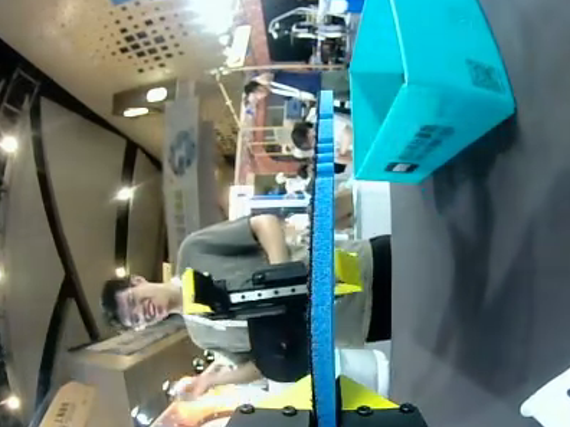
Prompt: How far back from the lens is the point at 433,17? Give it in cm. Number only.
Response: 28.7

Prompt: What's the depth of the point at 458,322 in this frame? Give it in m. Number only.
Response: 0.395

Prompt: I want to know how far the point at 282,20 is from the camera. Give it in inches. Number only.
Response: 205.4

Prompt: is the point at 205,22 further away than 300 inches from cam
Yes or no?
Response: no

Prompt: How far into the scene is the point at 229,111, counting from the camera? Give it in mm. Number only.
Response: 6406

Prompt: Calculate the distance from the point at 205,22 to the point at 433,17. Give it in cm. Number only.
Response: 600.3

